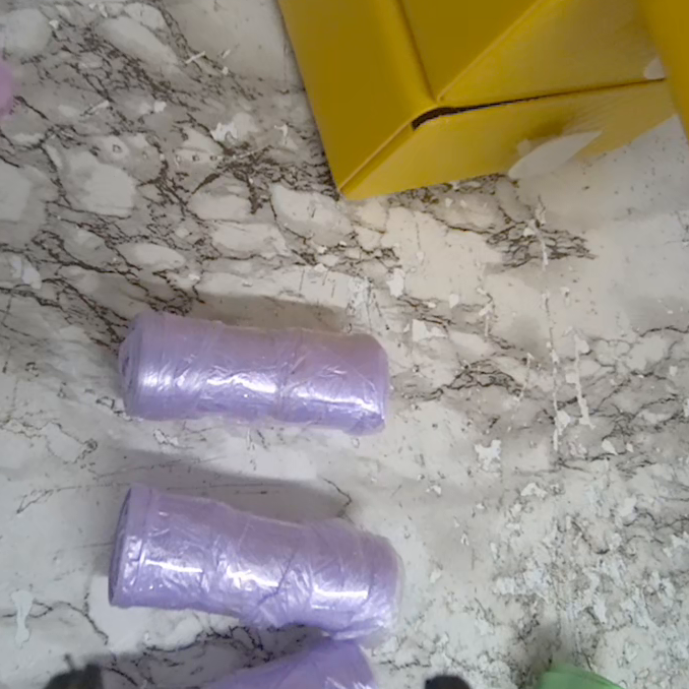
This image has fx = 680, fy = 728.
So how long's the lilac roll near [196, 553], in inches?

4.0 inches

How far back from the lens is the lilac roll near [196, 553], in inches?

8.8 inches

